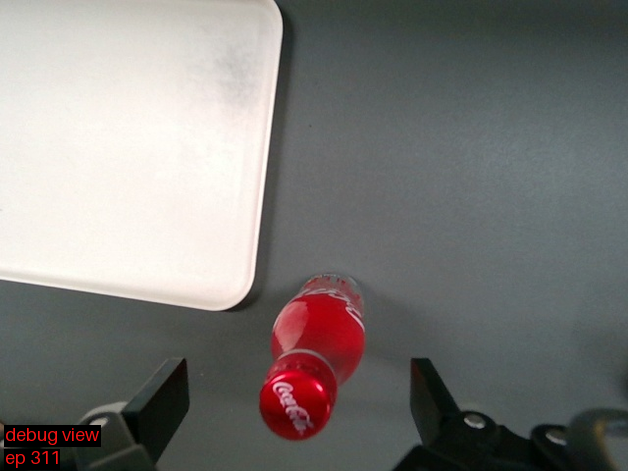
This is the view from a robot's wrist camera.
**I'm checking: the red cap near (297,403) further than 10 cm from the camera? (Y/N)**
Y

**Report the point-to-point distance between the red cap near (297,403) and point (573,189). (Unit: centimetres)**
Straight-line distance, the red cap near (297,403) to point (573,189): 28.7 cm.

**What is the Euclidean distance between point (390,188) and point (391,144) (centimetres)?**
The distance of point (390,188) from point (391,144) is about 3.7 cm.

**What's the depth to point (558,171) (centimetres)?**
The distance between the lens and point (558,171) is 30.3 cm.

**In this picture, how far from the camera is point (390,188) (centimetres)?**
From the look of it, point (390,188) is 31.4 cm from the camera.

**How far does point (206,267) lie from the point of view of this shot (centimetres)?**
The camera sees point (206,267) at a depth of 32.8 cm.

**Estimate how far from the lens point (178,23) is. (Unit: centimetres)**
The z-distance from the camera to point (178,23) is 32.4 cm.

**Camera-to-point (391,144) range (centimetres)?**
Point (391,144) lies at roughly 31.3 cm from the camera.

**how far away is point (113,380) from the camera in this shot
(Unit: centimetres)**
In this image, the depth of point (113,380) is roughly 33.7 cm.

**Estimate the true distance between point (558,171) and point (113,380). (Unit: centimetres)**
As the crow flies, point (558,171) to point (113,380) is 42.2 cm.

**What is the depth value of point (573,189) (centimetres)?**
Point (573,189) is at a depth of 30.2 cm.

